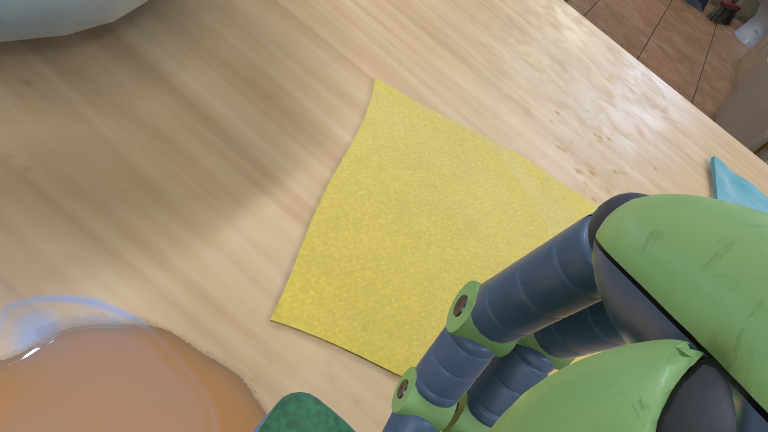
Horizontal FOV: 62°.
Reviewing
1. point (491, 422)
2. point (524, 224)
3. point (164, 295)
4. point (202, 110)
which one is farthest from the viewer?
point (524, 224)

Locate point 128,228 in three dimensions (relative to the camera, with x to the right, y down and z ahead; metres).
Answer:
(-0.104, 0.005, 0.263)

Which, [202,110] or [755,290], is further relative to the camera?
[202,110]

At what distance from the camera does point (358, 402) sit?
0.26 meters

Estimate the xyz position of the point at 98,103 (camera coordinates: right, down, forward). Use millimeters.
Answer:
(-131, -52, 295)

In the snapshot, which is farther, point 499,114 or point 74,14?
point 499,114

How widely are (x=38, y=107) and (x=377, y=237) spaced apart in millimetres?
164

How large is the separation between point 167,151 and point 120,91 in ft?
0.13

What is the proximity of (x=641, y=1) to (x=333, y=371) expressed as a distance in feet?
13.46

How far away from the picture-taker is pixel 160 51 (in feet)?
1.10

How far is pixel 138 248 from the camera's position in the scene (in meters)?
0.26

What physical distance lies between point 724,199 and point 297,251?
403 millimetres

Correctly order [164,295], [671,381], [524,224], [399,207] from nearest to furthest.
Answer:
[671,381], [164,295], [399,207], [524,224]

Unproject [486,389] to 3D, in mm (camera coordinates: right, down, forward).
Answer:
(30, 50, 187)

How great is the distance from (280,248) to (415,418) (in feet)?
0.43

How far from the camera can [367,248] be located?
317 millimetres

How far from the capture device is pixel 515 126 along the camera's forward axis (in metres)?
0.46

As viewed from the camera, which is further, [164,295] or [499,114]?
[499,114]

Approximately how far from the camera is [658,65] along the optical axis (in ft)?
10.76

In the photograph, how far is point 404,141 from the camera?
1.265 feet

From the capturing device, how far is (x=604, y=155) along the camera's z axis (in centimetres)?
49.6

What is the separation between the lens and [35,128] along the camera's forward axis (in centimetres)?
27.1
